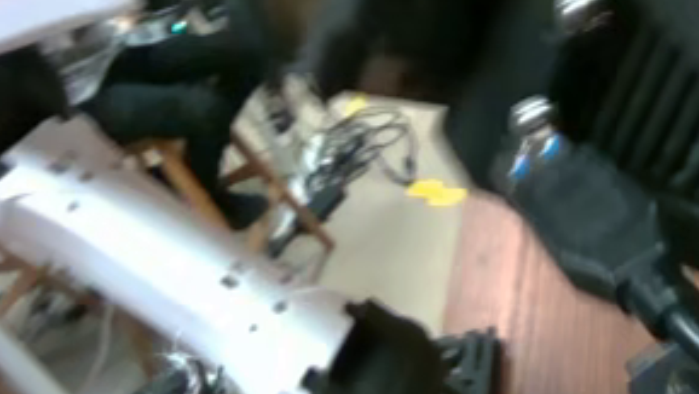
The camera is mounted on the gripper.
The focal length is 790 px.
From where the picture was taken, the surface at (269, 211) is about 256 centimetres away.
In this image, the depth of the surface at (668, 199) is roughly 12 centimetres.
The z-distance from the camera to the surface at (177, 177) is 211 centimetres.
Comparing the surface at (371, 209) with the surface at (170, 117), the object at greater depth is the surface at (371, 209).
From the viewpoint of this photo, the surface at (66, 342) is 273 centimetres away.
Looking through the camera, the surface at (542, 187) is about 13 centimetres away.
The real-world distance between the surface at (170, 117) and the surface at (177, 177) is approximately 21 centimetres.
